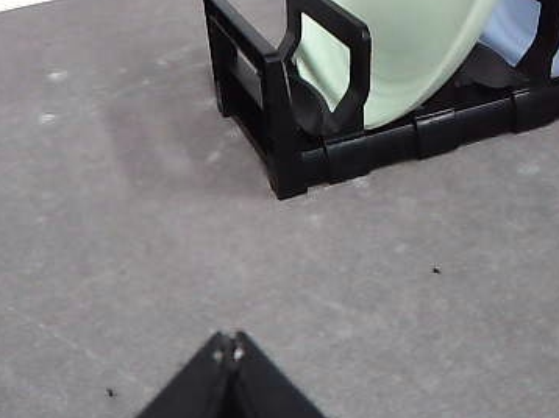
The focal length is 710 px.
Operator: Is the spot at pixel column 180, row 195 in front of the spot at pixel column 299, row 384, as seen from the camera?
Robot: nope
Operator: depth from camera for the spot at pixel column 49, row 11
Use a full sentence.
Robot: The spot at pixel column 49, row 11 appears at a camera distance of 64.9 cm.
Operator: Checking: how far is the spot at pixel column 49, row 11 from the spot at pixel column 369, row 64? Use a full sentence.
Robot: Measured in 3D, the distance from the spot at pixel column 49, row 11 to the spot at pixel column 369, row 64 is 40.4 cm.
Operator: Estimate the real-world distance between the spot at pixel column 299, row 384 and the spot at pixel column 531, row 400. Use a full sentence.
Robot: The estimated distance from the spot at pixel column 531, row 400 to the spot at pixel column 299, row 384 is 8.0 cm.
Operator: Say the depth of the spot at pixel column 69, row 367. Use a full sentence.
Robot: Measured from the camera, the spot at pixel column 69, row 367 is 27.9 cm away.
